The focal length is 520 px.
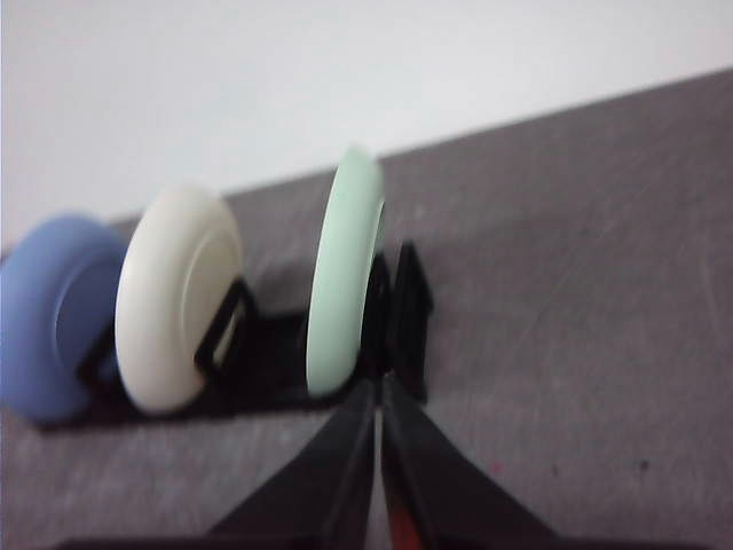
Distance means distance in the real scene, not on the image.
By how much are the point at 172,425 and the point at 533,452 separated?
1.051 feet

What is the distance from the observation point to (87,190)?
0.899 meters

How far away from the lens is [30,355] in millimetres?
418

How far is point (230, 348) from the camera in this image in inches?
19.36

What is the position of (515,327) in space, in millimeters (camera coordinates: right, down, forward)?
(119, 46, 440)

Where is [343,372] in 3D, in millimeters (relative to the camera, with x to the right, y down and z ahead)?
(-23, 69, 359)

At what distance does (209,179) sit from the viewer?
86.1 cm

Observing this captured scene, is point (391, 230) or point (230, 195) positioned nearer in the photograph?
point (391, 230)

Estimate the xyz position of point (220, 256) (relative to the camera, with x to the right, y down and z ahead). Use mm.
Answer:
(-140, -16, 465)

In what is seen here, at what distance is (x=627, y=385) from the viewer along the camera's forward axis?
1.204ft

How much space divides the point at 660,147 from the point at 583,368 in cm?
31.9

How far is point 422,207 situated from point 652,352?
32.2cm

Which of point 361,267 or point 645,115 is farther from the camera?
point 645,115

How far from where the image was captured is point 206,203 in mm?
445

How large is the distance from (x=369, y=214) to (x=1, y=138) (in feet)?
2.665

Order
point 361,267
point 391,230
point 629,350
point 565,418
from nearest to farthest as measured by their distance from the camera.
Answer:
point 361,267
point 565,418
point 629,350
point 391,230

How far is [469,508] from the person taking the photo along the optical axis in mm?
72

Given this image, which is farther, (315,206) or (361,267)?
(315,206)

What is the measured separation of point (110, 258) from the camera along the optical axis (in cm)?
49.8

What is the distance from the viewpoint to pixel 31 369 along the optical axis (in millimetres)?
422

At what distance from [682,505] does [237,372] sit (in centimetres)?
36.3

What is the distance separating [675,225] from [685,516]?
0.272 m

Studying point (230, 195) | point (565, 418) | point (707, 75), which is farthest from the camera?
point (230, 195)
